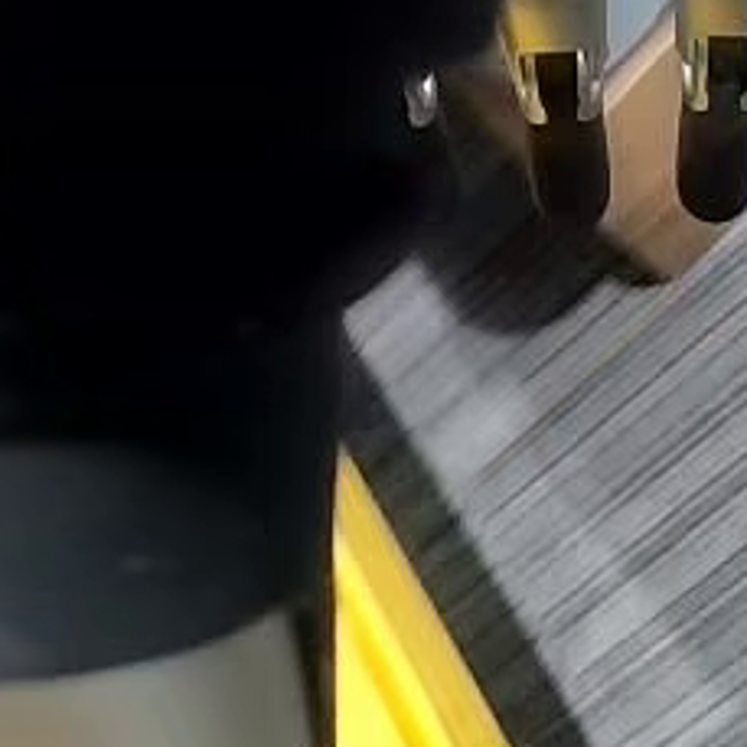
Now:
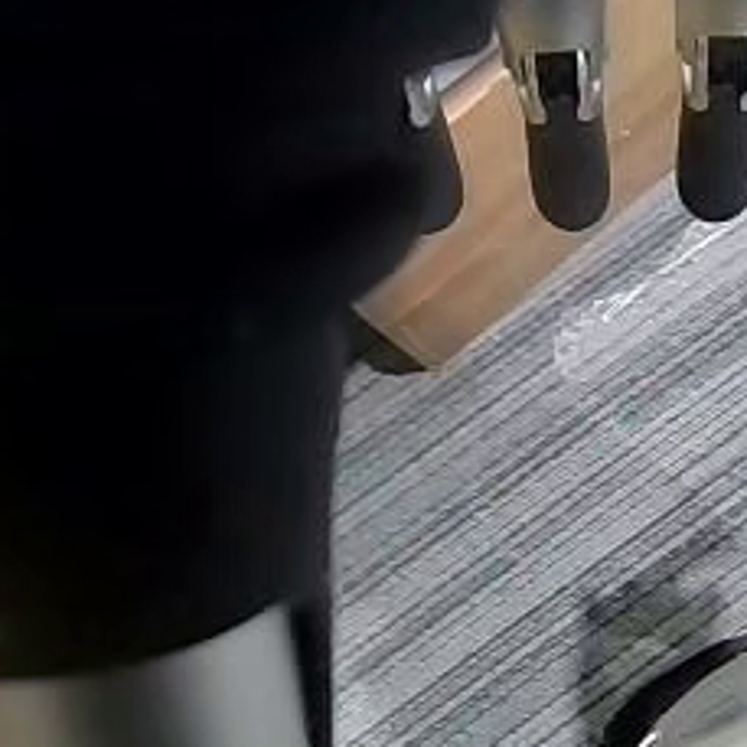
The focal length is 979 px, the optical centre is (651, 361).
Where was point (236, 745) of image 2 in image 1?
moved
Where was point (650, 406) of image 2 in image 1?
out of view
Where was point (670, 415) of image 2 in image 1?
out of view
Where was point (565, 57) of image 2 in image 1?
on the gripper
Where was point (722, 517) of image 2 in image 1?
out of view
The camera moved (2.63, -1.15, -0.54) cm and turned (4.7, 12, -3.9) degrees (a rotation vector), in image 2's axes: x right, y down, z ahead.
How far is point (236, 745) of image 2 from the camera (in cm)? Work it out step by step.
Same point in image 1: it moved, so can't triangulate
Estimated depth ≈ 11.2 cm
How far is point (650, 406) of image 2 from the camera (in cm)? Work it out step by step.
Same point in image 1: out of view, so can't triangulate
Estimated depth ≈ 58.1 cm
